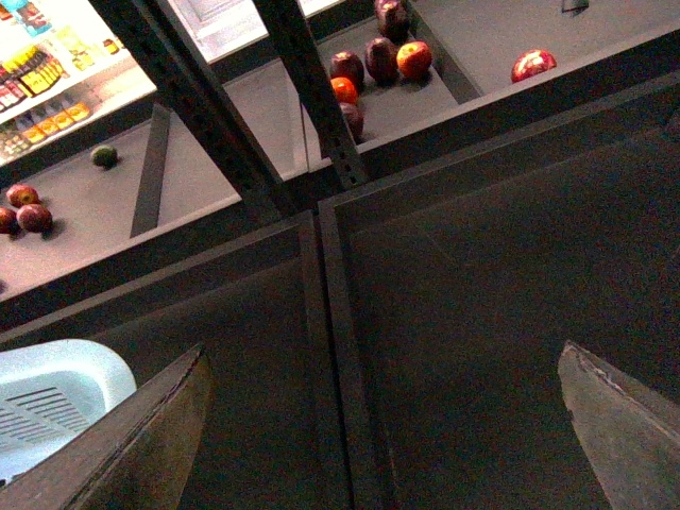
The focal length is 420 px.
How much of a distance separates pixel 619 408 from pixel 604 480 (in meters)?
0.018

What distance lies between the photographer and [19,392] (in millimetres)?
250

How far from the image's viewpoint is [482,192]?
649 millimetres

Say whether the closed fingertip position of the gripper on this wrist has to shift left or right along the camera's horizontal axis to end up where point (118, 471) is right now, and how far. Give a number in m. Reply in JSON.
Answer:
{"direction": "left", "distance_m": 0.042}

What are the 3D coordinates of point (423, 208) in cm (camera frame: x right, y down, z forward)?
(13.2, -8.2, 67.2)

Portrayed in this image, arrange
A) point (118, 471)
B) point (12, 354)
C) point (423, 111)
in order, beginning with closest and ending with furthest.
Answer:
point (118, 471), point (12, 354), point (423, 111)

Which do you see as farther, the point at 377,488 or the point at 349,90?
the point at 349,90

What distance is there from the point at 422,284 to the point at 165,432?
532 millimetres

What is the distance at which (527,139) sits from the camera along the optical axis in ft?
1.969

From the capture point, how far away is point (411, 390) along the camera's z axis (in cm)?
50.0

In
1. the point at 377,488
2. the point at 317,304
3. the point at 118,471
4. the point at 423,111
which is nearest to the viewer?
the point at 118,471

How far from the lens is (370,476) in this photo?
0.414 meters

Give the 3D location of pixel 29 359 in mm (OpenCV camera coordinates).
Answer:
(-179, 57, 241)

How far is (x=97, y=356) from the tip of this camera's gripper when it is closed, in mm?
211

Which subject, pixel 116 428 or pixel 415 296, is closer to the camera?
pixel 116 428

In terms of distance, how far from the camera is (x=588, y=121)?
0.585m

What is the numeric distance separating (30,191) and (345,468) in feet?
4.380

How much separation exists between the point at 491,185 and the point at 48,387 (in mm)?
602

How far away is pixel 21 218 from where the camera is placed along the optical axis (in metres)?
1.138

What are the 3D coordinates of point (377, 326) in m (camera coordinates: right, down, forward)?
(0.050, 0.089, 0.570)

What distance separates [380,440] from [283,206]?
0.401m

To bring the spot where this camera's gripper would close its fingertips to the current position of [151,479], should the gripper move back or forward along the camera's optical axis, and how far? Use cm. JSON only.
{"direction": "back", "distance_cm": 2.6}

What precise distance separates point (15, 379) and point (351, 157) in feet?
1.681

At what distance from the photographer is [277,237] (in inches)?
26.92

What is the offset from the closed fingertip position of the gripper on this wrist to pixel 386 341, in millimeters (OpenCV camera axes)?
(52, 84, 452)

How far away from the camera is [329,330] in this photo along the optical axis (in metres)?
0.546

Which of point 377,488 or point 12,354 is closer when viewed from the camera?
point 12,354
